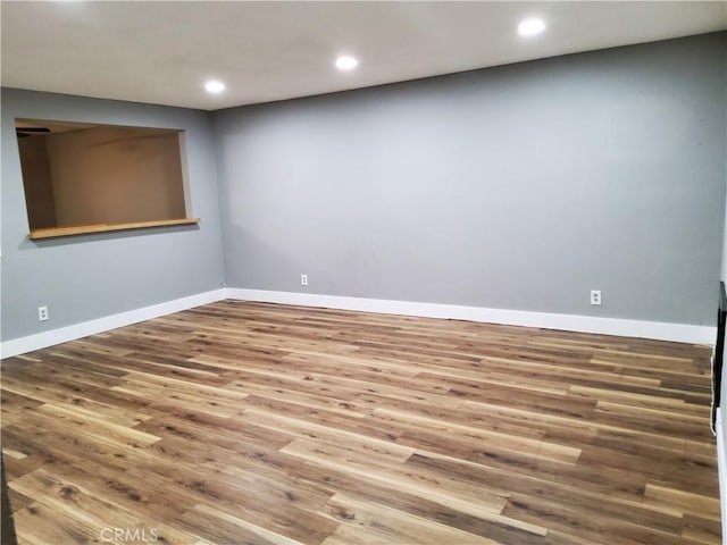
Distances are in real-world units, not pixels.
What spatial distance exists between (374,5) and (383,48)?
0.83 m

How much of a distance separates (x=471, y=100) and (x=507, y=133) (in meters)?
0.42

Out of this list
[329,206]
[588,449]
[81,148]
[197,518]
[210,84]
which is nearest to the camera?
[197,518]

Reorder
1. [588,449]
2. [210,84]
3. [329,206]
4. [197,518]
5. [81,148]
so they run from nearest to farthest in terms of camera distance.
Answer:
1. [197,518]
2. [588,449]
3. [210,84]
4. [329,206]
5. [81,148]

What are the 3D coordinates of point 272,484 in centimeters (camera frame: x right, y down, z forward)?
(-40, 92, 222)

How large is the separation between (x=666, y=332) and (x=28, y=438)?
4.23m

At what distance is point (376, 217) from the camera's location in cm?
501

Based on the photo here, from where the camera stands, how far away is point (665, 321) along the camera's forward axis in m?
3.85

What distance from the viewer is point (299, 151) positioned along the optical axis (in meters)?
5.37

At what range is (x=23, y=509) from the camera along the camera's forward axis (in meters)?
2.10

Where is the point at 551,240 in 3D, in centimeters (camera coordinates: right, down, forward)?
(153, -26, 418)

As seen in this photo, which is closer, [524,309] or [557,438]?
[557,438]

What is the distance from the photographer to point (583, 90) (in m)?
3.91

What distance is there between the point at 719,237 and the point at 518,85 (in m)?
1.86

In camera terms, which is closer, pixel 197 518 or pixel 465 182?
pixel 197 518

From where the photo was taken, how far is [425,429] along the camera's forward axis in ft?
8.70

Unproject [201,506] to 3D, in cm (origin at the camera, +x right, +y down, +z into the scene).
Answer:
(-66, 95, 208)

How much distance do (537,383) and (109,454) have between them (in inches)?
95.8

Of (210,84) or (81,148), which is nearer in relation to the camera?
(210,84)

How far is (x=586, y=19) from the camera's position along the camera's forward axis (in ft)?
10.0

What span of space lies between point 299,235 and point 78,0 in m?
3.32

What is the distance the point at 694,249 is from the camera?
12.1ft

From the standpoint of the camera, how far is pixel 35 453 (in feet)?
8.45
